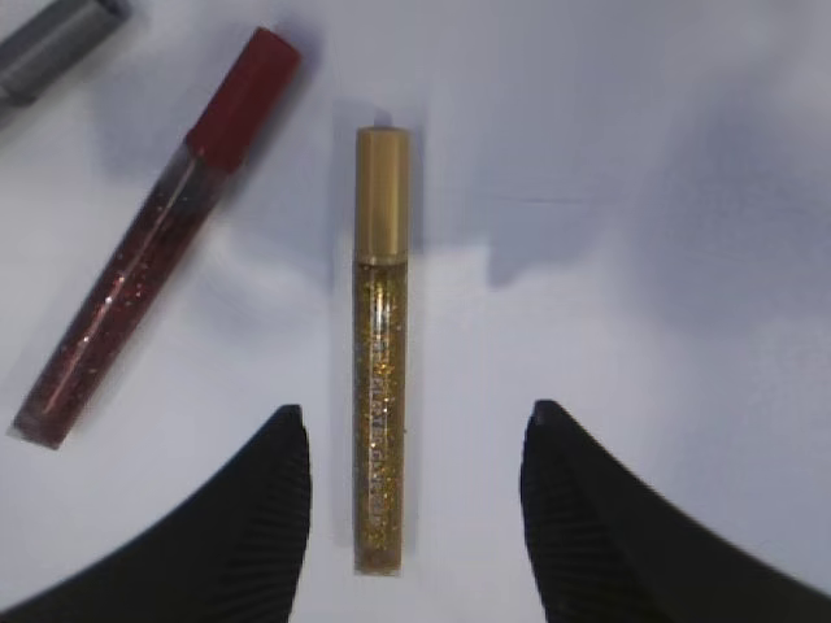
Estimate the gold colored glue stick at (382, 214)'s real width, not how big it looks in the image.
1.3 centimetres
Can you estimate how long the red cap at (261, 74) is?
(A) 3.3 centimetres
(B) 1.8 centimetres
(C) 0.9 centimetres
(D) 6.3 centimetres
A
